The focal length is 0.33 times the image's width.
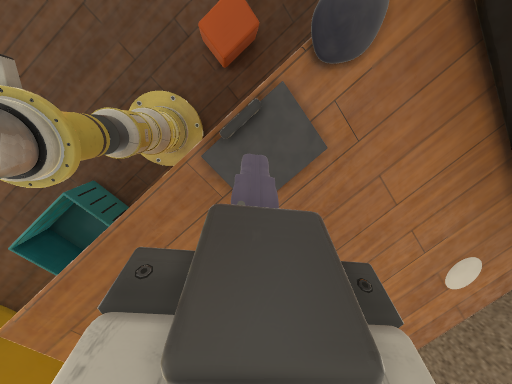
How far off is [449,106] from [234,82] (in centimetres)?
97.9

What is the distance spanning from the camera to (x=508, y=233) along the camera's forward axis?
0.765 m

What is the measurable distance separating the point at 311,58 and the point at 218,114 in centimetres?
80.2

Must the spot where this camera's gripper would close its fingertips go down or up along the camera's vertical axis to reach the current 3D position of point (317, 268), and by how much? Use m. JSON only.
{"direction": "down", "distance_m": 0.040}

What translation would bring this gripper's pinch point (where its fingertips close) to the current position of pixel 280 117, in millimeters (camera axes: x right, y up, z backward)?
(61, 157, -296)

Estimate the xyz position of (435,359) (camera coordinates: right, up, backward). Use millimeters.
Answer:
(1117, -1043, -1176)

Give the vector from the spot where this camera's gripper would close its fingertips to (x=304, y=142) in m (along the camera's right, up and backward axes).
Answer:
(0.127, 0.103, -0.324)

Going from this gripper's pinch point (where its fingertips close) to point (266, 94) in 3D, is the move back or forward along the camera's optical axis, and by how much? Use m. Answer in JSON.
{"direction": "forward", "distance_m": 0.312}

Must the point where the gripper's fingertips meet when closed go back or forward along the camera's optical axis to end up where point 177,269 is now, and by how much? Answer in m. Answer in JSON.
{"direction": "back", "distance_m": 0.110}

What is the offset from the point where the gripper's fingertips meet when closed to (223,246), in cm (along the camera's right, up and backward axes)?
(-0.5, -3.7, 12.8)

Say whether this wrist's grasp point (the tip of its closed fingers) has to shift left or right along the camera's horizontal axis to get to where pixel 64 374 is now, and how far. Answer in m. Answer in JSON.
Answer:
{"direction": "left", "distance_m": 0.035}

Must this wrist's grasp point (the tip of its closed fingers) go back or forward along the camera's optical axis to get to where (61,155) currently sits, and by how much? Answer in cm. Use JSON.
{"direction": "forward", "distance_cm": 18.2}

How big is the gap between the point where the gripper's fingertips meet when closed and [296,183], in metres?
0.421

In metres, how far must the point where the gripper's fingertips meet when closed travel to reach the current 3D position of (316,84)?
0.436

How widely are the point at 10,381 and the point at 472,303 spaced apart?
105.86 inches

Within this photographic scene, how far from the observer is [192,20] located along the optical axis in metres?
0.998

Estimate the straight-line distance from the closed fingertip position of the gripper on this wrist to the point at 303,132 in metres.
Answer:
0.361

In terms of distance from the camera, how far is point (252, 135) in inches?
18.41

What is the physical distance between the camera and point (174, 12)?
38.51 inches

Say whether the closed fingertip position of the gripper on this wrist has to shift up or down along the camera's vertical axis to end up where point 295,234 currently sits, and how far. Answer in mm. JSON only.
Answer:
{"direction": "down", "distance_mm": 35}
